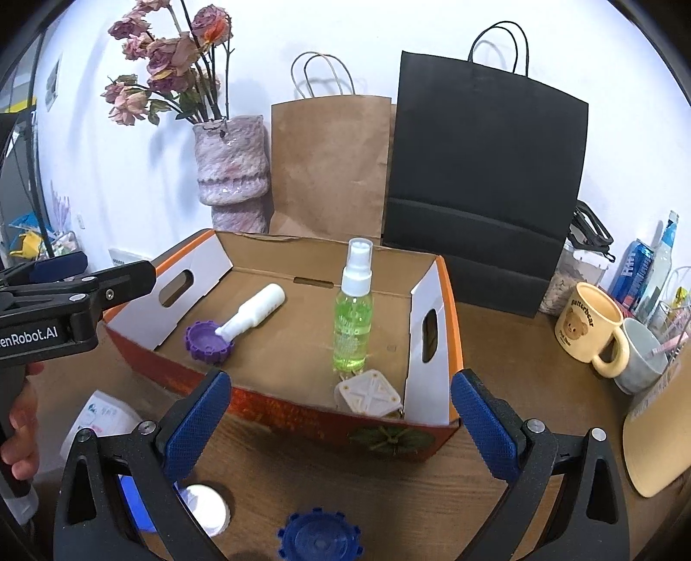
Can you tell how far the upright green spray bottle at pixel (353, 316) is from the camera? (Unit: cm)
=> 20.8 centimetres
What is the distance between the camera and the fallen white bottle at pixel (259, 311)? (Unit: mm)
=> 281 millimetres
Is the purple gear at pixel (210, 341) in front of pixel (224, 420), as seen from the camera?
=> No
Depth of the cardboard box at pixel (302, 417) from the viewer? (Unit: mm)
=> 155 millimetres
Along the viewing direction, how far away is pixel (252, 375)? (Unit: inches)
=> 9.4 inches
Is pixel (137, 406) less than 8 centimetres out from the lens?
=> No
